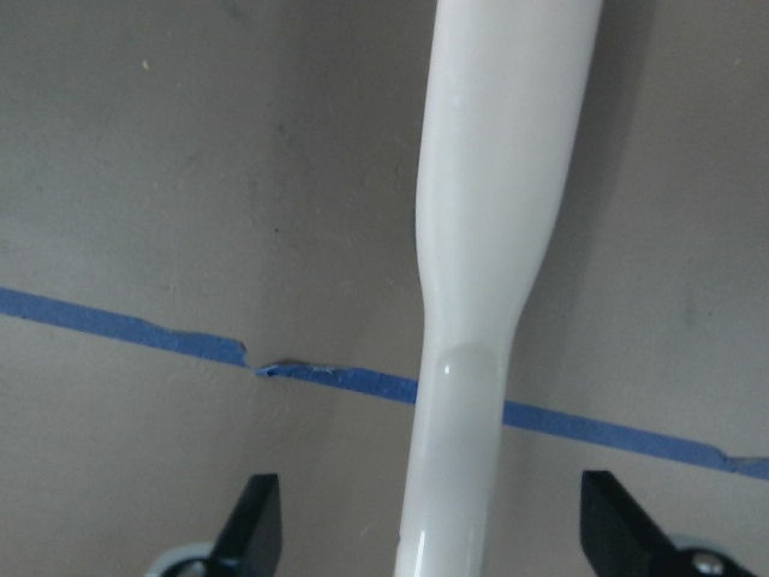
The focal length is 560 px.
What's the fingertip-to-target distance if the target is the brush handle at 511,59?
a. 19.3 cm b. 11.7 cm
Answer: b
